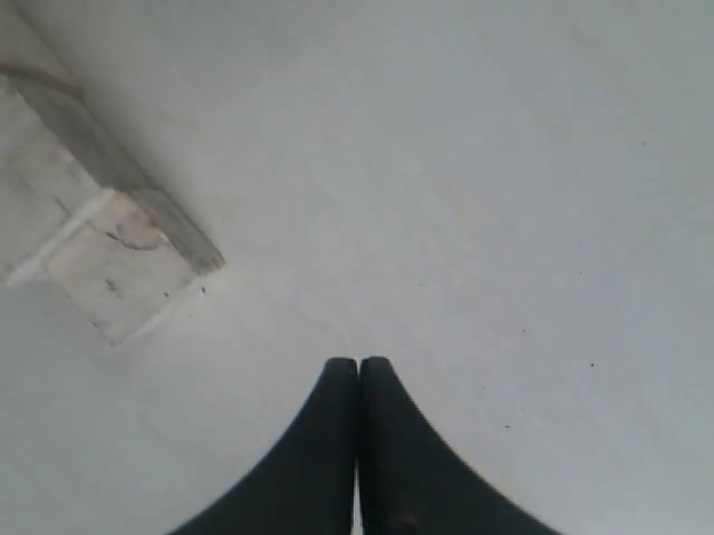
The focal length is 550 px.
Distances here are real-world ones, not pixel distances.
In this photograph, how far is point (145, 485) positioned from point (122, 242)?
118 mm

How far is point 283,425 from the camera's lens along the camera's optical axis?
232mm

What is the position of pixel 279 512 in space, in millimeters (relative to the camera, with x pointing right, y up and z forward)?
(-9, -31, 65)

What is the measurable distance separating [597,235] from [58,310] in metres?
0.223

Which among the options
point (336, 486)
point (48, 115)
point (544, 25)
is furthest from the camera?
point (544, 25)

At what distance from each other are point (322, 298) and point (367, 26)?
0.110 m

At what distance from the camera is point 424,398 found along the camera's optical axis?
229 mm

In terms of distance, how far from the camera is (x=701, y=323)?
0.224 meters

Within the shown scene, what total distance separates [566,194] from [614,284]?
0.136ft

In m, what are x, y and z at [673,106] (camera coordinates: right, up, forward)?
(0.124, 0.054, 0.216)

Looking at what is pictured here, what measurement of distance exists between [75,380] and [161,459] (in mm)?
50

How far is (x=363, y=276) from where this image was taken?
22.5cm

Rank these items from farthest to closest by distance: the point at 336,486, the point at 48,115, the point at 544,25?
the point at 544,25 > the point at 48,115 > the point at 336,486

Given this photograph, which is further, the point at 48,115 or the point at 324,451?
the point at 48,115

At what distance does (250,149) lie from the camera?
0.223 meters

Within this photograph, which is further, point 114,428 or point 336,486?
point 114,428

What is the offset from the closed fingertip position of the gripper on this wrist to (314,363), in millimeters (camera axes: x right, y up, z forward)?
(-17, -18, 109)

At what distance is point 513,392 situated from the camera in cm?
22.7

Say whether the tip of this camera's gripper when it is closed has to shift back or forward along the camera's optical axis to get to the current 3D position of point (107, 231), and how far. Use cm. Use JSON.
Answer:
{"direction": "forward", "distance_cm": 6.1}

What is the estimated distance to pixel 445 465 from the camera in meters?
0.077

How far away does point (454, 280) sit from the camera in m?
0.224

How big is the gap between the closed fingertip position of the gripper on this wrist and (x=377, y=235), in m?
0.110

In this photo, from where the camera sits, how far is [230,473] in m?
0.235

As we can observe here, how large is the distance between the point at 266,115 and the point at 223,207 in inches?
1.63

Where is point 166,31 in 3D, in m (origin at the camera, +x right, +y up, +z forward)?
(-0.075, 0.085, 0.220)

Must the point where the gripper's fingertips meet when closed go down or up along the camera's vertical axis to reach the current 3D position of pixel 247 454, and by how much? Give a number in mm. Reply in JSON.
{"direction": "down", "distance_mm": 57}
